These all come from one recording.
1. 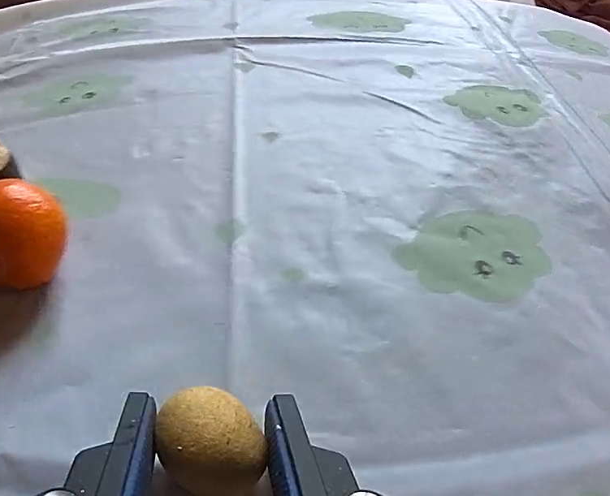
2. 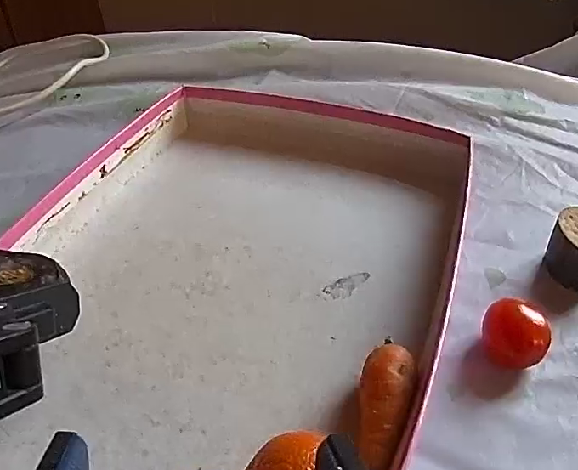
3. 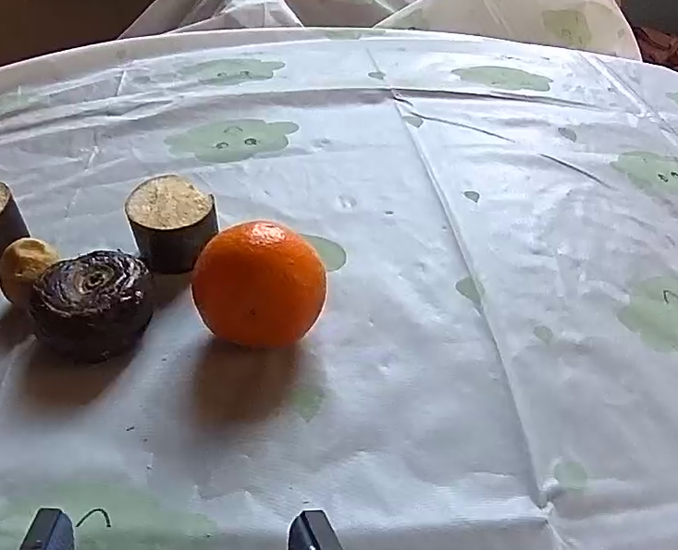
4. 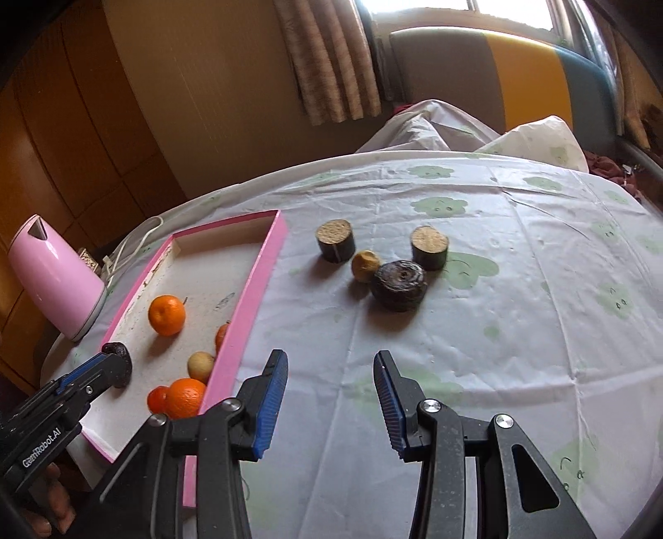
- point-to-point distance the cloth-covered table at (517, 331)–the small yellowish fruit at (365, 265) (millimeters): 131
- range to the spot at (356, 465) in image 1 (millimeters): 124
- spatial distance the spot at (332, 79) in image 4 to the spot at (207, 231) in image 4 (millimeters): 830
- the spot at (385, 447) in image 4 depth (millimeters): 124
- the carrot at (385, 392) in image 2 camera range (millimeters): 167
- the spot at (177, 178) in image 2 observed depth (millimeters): 297
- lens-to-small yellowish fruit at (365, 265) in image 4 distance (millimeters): 202
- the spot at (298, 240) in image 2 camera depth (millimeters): 252
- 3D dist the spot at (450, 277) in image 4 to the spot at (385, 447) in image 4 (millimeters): 142
